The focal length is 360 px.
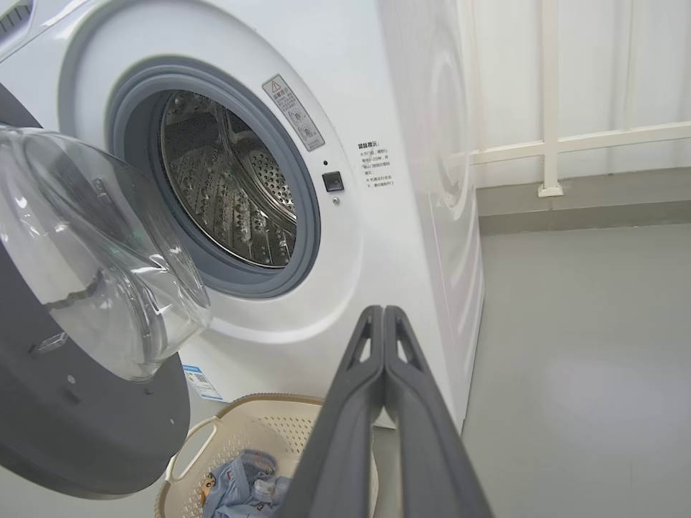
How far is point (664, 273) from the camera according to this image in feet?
2.302

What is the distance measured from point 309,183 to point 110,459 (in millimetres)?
295

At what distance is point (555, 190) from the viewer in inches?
38.59

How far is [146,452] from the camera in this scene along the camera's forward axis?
0.291 metres

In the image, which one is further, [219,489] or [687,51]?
[687,51]

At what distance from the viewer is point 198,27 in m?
0.349

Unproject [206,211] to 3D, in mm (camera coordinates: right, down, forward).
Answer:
(-227, -77, 600)

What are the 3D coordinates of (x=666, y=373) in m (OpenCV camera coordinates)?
(0.509, 0.182, 0.521)

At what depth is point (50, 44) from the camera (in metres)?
0.432

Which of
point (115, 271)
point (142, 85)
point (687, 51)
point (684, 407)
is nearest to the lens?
point (115, 271)

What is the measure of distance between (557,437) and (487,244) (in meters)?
0.614

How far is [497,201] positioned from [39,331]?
1.075 m

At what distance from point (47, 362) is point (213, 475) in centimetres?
39.0

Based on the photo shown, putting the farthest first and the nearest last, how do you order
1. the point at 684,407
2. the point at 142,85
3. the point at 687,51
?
the point at 687,51 > the point at 684,407 > the point at 142,85

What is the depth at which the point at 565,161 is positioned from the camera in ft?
3.290

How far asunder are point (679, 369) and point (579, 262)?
351mm

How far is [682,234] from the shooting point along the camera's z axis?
78.4 centimetres

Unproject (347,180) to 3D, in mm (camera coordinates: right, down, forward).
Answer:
(2, -81, 375)

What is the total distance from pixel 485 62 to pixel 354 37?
793 mm

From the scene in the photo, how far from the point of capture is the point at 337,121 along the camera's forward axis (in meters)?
0.331

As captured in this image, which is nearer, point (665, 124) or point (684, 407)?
point (684, 407)

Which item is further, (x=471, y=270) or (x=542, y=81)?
(x=542, y=81)

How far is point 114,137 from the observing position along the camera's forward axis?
0.470 meters
